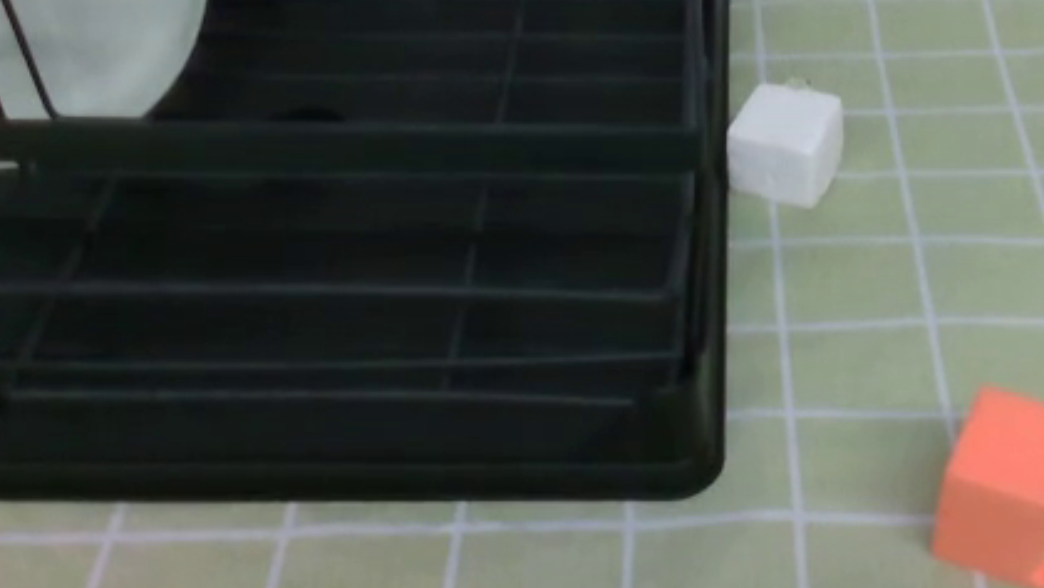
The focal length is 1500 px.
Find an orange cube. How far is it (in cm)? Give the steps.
Position in the image: (1020, 487)
Edge pixels: (992, 575), (1039, 403)
Span in pixels = sqrt((1039 - 992)^2 + (575 - 403)^2) = 178 px
Physical span: about 5.2 cm
Distance from the camera = focal length * physical span / span in pixels = 1500 * 5.2 / 178 = 43.8 cm
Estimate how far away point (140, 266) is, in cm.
50.3
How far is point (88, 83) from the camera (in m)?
0.542
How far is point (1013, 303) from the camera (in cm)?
53.0
